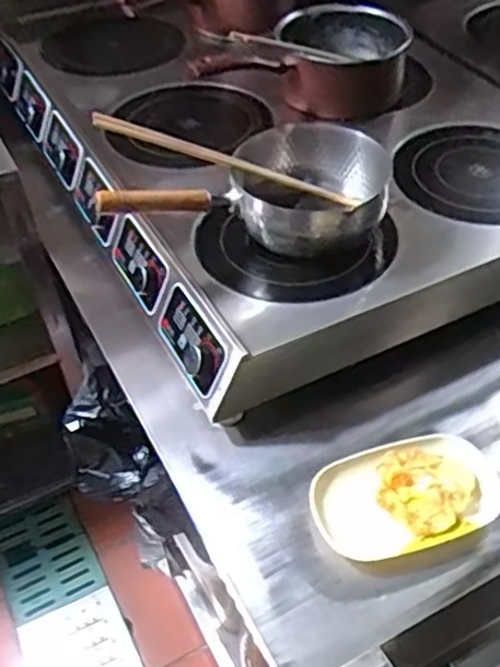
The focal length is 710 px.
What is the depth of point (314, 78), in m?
1.175
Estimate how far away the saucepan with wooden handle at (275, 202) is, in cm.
100.3
